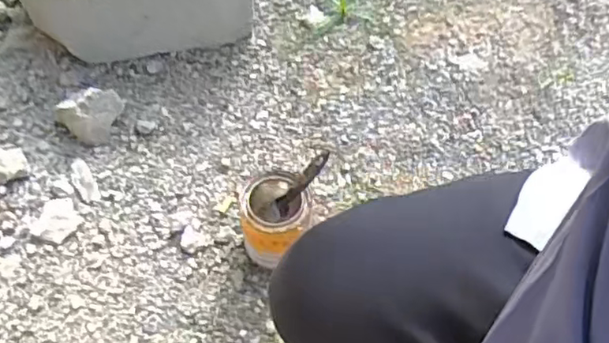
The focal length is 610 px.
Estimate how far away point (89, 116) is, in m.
0.78
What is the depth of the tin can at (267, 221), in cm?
73.6
